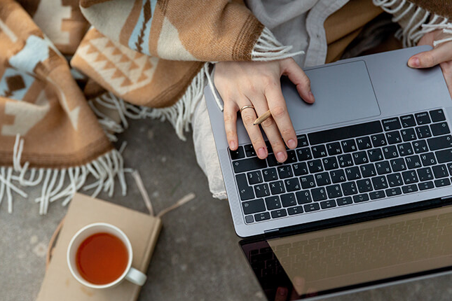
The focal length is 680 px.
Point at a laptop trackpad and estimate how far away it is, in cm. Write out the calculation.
Pixel: (333, 96)
Endpoints: (288, 108), (371, 86)
Apparent span = √((371 − 288)² + (108 − 86)²) = 86 px
Real span ≈ 10.6 cm
Depth = focal length × real span / apparent span = 680 × 10.6 / 86 = 83.8 cm
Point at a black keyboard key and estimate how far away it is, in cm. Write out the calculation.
Pixel: (345, 132)
Endpoints: (308, 138), (381, 125)
Apparent span = √((381 − 308)² + (138 − 125)²) = 74 px
Real span ≈ 9.0 cm
Depth = focal length × real span / apparent span = 680 × 9.0 / 74 = 82.7 cm
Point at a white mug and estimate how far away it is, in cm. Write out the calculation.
Pixel: (115, 232)
Endpoints: (72, 237), (144, 281)
Apparent span = √((144 − 72)² + (281 − 237)²) = 84 px
Real span ≈ 11.8 cm
Depth = focal length × real span / apparent span = 680 × 11.8 / 84 = 95.5 cm
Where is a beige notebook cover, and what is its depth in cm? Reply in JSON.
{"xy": [88, 299], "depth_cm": 101.2}
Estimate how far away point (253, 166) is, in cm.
82.6
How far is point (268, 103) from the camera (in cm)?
84.0
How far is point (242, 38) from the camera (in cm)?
82.0
